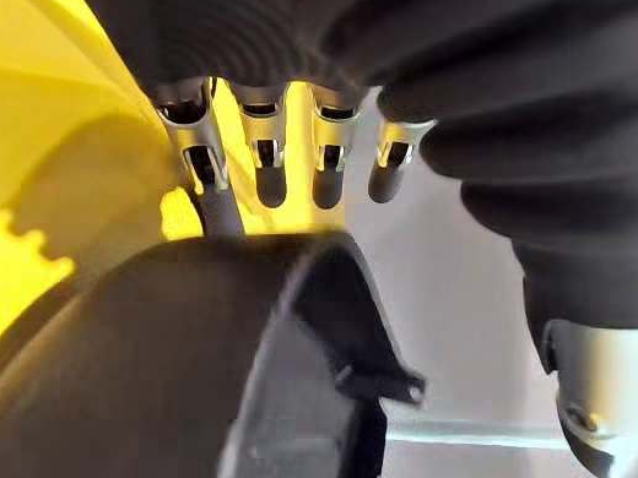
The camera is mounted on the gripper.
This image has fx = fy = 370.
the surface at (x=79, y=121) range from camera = 148 millimeters
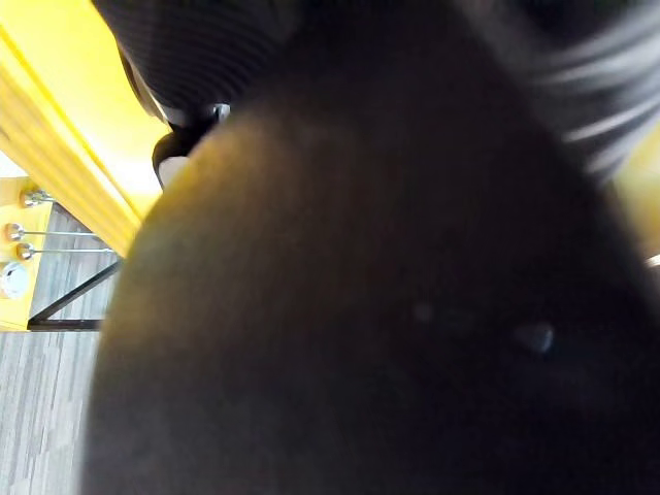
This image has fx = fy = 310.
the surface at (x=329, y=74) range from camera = 65 millimeters
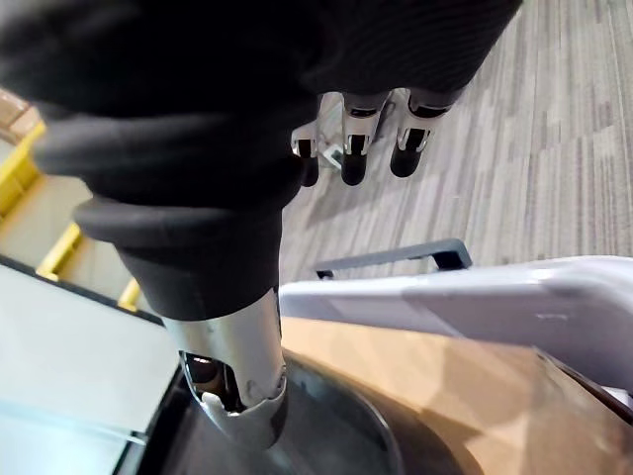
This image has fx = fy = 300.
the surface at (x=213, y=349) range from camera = 63 millimeters
